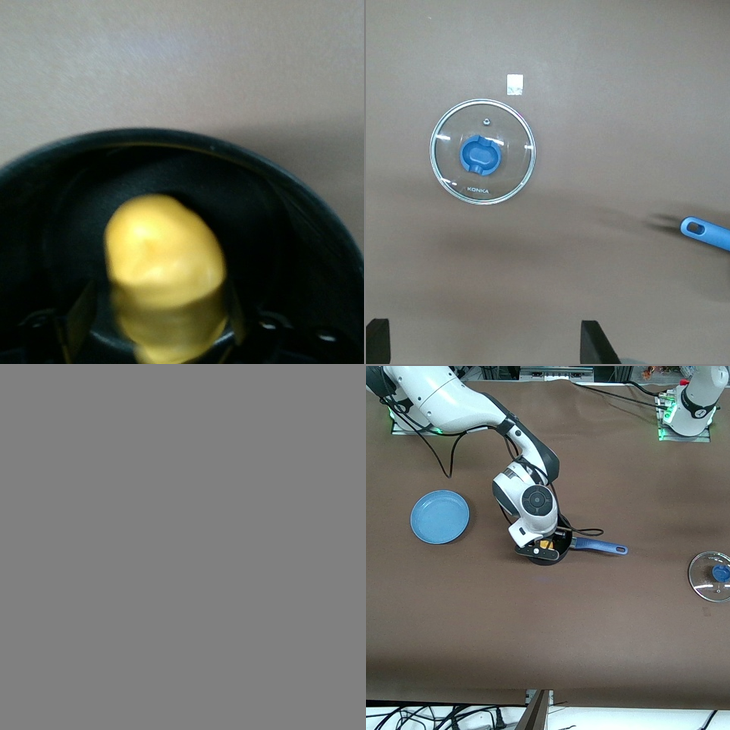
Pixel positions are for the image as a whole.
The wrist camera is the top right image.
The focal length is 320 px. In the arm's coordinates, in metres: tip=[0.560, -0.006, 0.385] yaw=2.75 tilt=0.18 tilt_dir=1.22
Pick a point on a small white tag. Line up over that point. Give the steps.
Small white tag: pixel (515, 83)
Where the gripper would land: (499, 179)
Gap right in the picture ≈ 0.031 m
Gap up in the picture ≈ 0.150 m
Picture right, in the arm's axes = (cos(yaw), sin(yaw)) = (cos(2.75), sin(2.75)) = (-0.924, 0.382)
Picture up, in the arm's axes = (-sin(yaw), cos(yaw)) = (-0.382, -0.924)
Move = gap right * picture right + gap up * picture up = 0.031 * (-0.924, 0.382) + 0.150 * (-0.382, -0.924) = (-0.086, -0.127) m
Goal = tip + move = (0.560, -0.006) + (-0.086, -0.127) = (0.474, -0.133) m
Distance to move = sqrt((-0.086)^2 + (-0.127)^2) = 0.153 m
Already lined up (within 0.02 m)? 0.153 >= 0.02, so no
